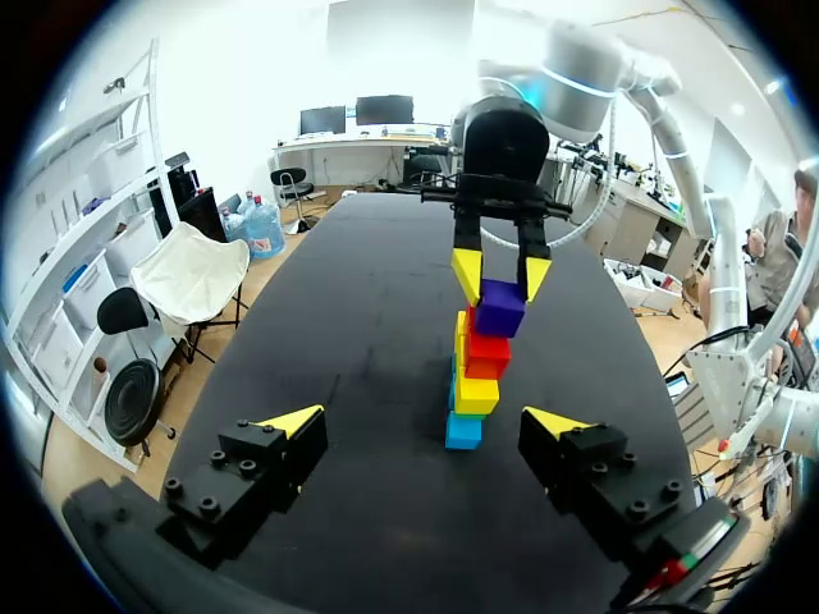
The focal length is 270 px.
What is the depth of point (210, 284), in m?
1.051
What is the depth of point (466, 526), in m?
0.188
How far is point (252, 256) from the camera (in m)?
1.792
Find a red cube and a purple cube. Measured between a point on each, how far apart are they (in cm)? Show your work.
Red cube: at (488, 357), depth ≈ 19.1 cm
Purple cube: at (502, 307), depth ≈ 17.8 cm
Offset across the image ≈ 3.7 cm
Depth offset = 19.1 − 17.8 = 1.3 cm
Total distance = √(offset across the image² + depth offset²) = √(3.7² + 1.3²) = 3.9 cm
